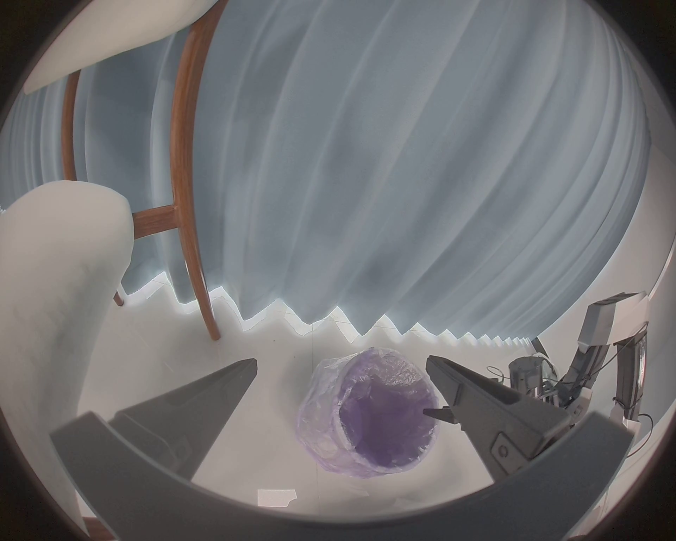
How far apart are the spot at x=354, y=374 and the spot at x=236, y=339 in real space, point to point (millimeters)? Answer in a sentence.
Measured in 3D, the distance from the spot at x=354, y=374 to the spot at x=236, y=339 is 401 millimeters.
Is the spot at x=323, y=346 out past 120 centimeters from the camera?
No
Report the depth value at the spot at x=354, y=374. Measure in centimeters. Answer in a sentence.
The distance between the lens and the spot at x=354, y=374 is 32.8 centimeters.
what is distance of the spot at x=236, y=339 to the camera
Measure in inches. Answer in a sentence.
The range from the camera to the spot at x=236, y=339 is 20.3 inches.
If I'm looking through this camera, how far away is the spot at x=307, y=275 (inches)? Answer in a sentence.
The estimated depth of the spot at x=307, y=275 from the camera is 20.5 inches.
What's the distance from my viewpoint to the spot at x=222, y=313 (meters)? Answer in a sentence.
The spot at x=222, y=313 lies at roughly 0.560 meters from the camera.
